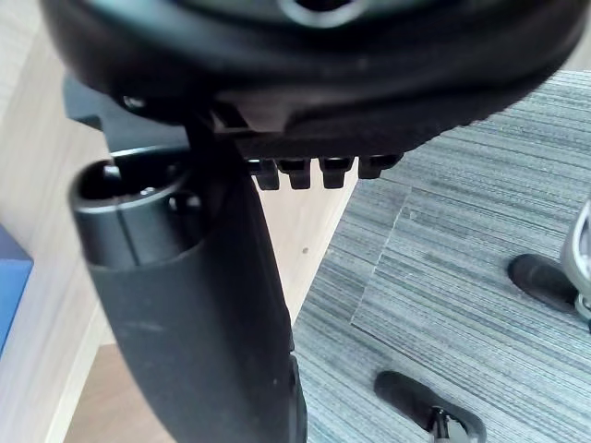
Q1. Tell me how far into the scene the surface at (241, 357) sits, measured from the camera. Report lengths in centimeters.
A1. 6.3

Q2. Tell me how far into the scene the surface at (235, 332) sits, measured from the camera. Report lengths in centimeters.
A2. 6.1

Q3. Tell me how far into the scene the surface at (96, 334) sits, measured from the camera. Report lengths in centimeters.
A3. 25.0

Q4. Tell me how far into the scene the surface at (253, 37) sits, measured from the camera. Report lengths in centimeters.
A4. 3.8

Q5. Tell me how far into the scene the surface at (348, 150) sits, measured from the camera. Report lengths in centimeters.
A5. 7.4

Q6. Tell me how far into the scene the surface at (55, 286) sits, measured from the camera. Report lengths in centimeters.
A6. 26.5

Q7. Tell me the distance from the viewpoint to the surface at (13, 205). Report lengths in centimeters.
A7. 32.0

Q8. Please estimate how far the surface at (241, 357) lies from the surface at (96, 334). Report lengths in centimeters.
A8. 26.3

